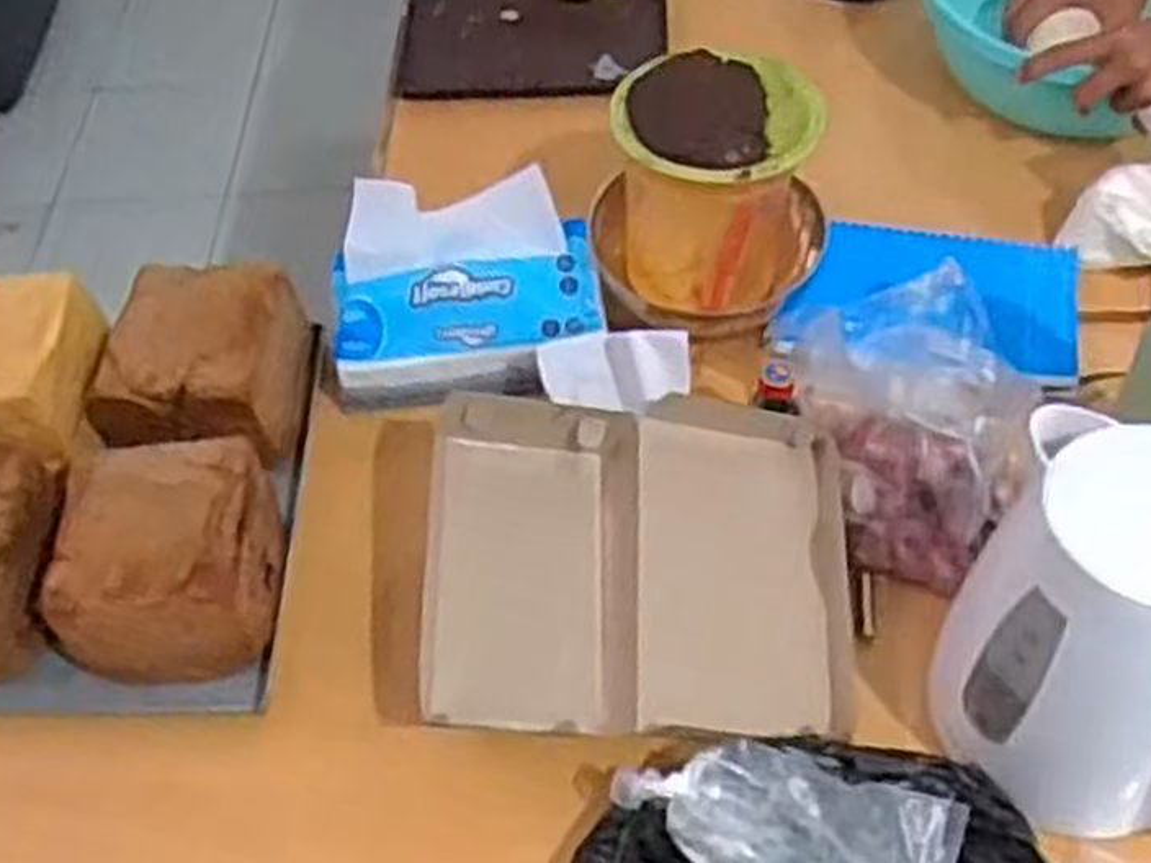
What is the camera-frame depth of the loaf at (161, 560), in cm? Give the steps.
Opposite edges: (45, 571), (283, 571)
Physical size across the view ≈ 14.5 cm
Size in pixels = 283 − 45 = 238 px
Focal length ≈ 1310 px
Depth = focal length × physical size / size in pixels = 1310 × 14.5 / 238 = 79.8 cm
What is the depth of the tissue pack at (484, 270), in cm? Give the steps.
Opposite edges: (330, 285), (600, 285)
Physical size across the view ≈ 19.1 cm
Size in pixels = 600 − 330 = 270 px
Depth = focal length × physical size / size in pixels = 1310 × 19.1 / 270 = 92.7 cm
